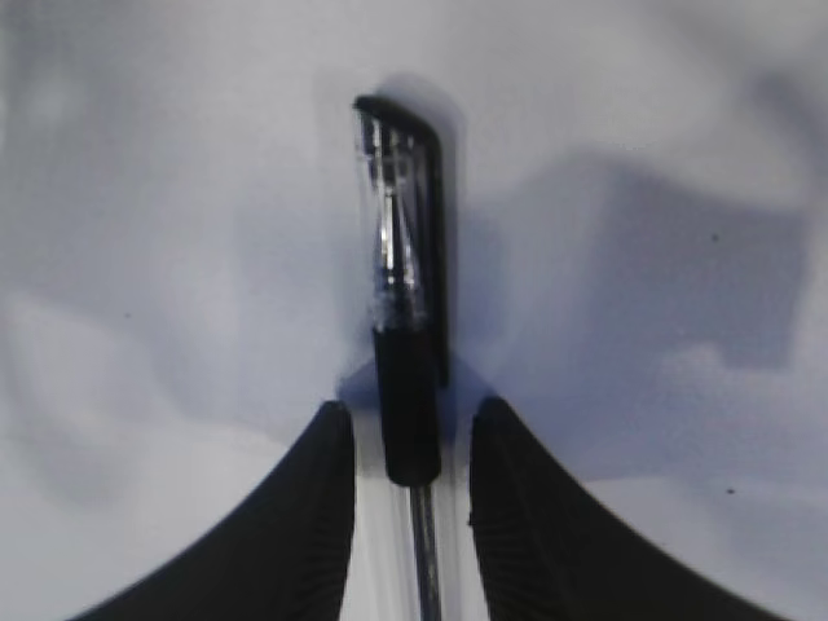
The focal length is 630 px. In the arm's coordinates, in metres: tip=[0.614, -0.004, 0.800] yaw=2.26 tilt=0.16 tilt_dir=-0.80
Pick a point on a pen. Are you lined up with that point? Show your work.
Pen: at (404, 375)
Where the gripper would land: (410, 419)
Offset right in the picture: about 0.000 m
Offset up in the picture: about 0.014 m
Picture right, in the arm's axes = (cos(yaw), sin(yaw)) = (cos(2.26), sin(2.26)) = (-0.636, 0.772)
Picture up, in the arm's axes = (-sin(yaw), cos(yaw)) = (-0.772, -0.636)
Move = offset right * picture right + offset up * picture up = 0.000 * (-0.636, 0.772) + 0.014 * (-0.772, -0.636) = (-0.011, -0.009) m
Goal = tip + move = (0.614, -0.004) + (-0.011, -0.009) = (0.603, -0.013) m
Distance to move = sqrt((-0.011)^2 + (-0.009)^2) = 0.014 m
Lined up (within 0.02 m)? 0.014 < 0.02, so yes
